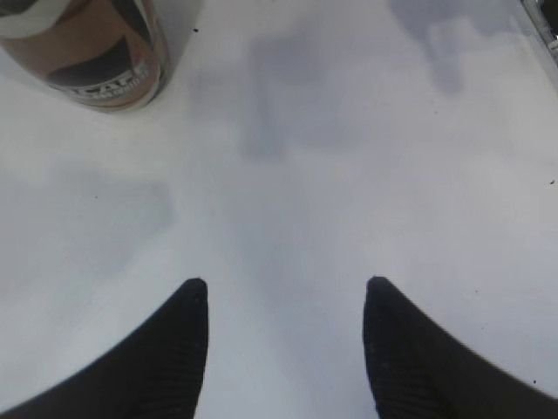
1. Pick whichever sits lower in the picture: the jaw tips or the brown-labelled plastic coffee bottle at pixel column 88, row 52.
the jaw tips
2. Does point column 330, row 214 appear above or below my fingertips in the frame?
above
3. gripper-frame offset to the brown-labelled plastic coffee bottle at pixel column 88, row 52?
left 6.6 centimetres; up 6.5 centimetres; forward 5.0 centimetres
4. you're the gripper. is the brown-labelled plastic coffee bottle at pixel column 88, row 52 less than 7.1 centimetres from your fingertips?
no
